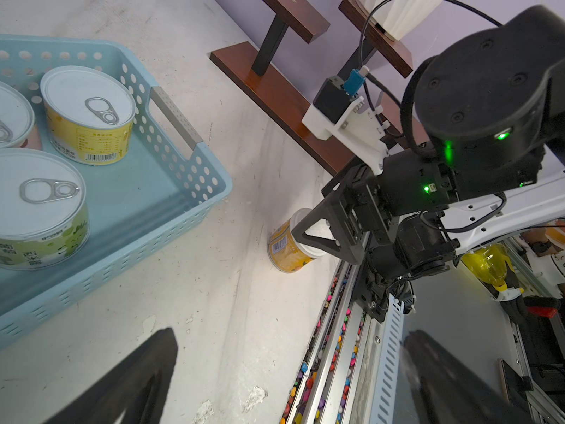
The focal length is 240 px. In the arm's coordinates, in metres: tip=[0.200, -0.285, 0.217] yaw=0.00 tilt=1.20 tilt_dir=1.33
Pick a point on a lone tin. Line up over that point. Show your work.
Lone tin: pixel (286, 249)
Spot straight below the gripper: (182, 381)
Gap right in the image ≈ 0.087 m
Gap up in the image ≈ 0.137 m
Image right, in the arm's axes = (cos(yaw), sin(yaw)) = (cos(0.00), sin(0.00)) = (1.000, 0.000)
Image up, in the arm's axes = (-sin(yaw), cos(yaw)) = (0.000, 1.000)
Move = gap right * image right + gap up * image up = 0.087 * (1.000, 0.000) + 0.137 * (0.000, 1.000) = (0.087, 0.137) m
Target = tip + move = (0.200, -0.285) + (0.087, 0.137) = (0.287, -0.148) m
Length of the move = sqrt(0.087^2 + 0.137^2) = 0.162 m
Lined up before the move (within 0.02 m)? 0.162 >= 0.02, so no
